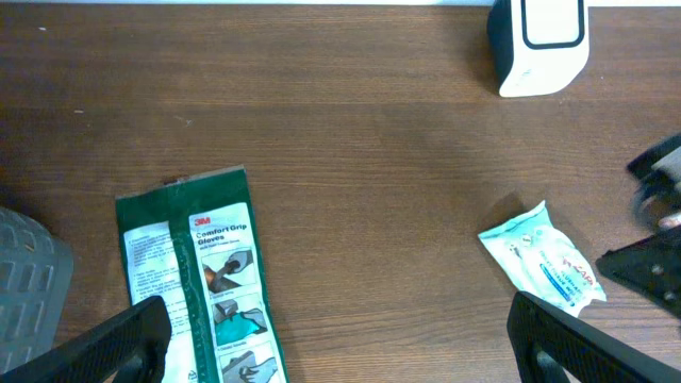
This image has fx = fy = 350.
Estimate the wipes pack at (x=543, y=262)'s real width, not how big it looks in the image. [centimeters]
roughly 7 cm
